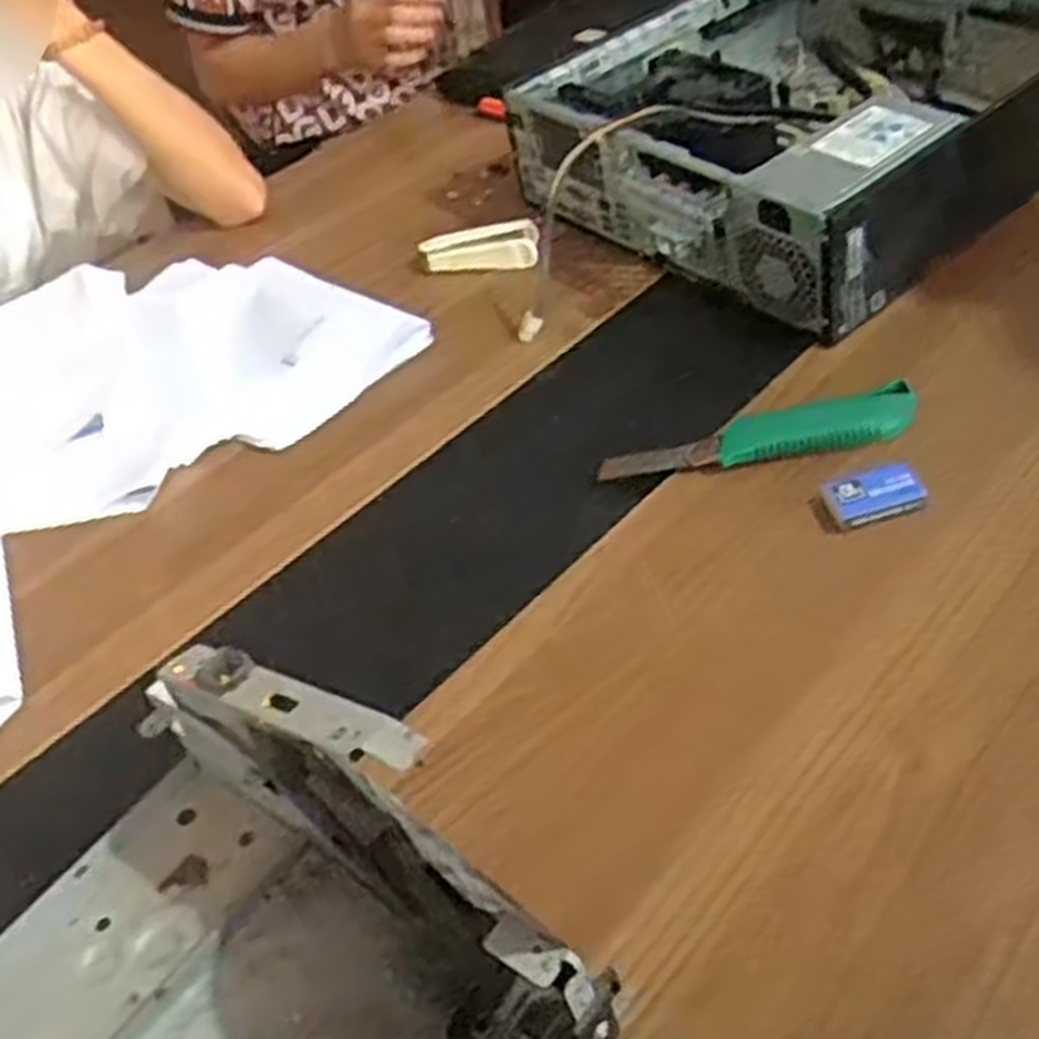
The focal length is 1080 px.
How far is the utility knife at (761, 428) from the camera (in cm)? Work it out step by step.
Edges: (597, 480), (917, 404)
Actual span parallel to the image plane ≈ 20.8 cm
Apparent span = √((917 - 597)² + (480 - 404)²) = 329 px
Distance from the camera = focal length · actual span / apparent span = 1080 · 20.8 / 329 = 68.3 cm
